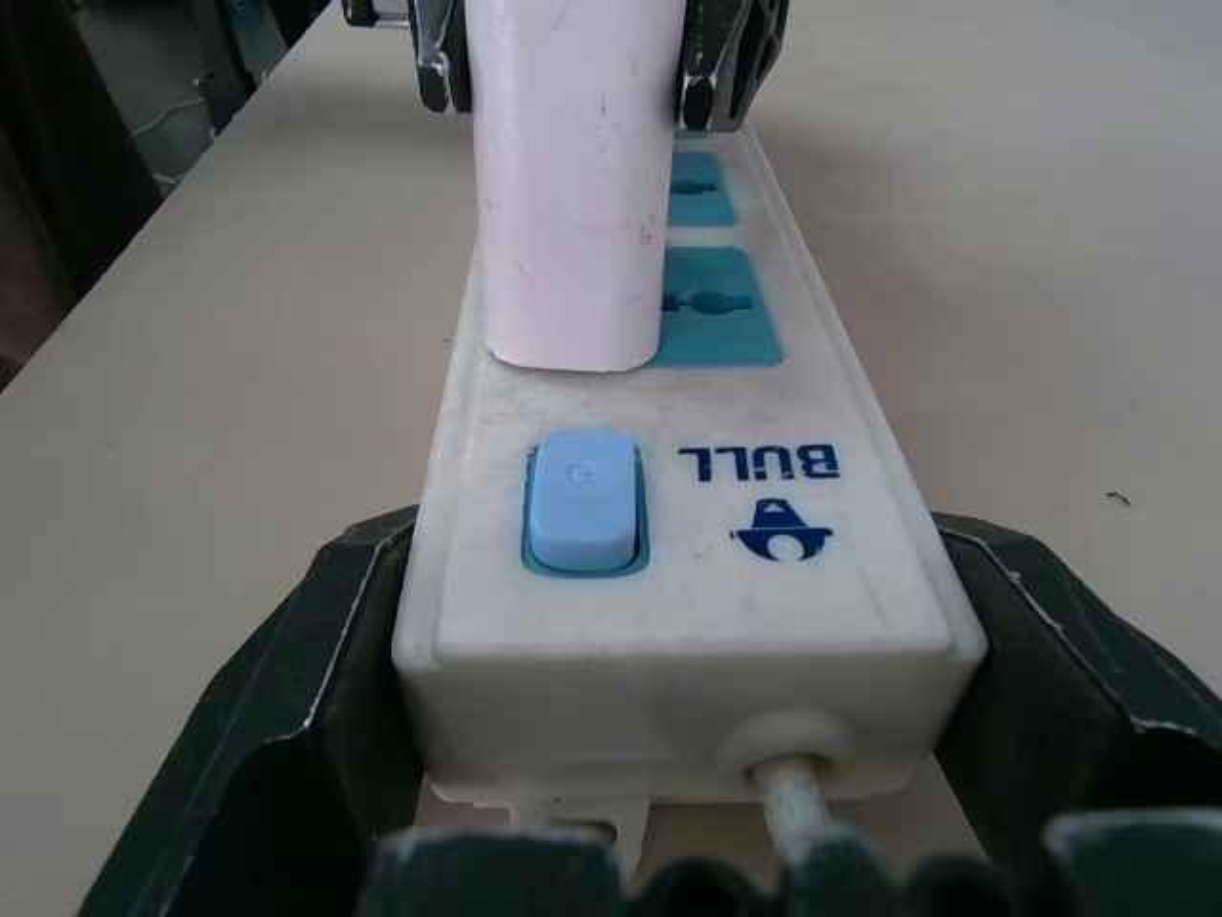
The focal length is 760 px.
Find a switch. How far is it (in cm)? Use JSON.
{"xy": [581, 499], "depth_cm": 7.5}
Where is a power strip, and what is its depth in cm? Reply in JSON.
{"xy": [800, 574], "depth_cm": 7.3}
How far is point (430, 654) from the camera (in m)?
0.067
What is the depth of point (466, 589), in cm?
7.1
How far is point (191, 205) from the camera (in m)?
0.217
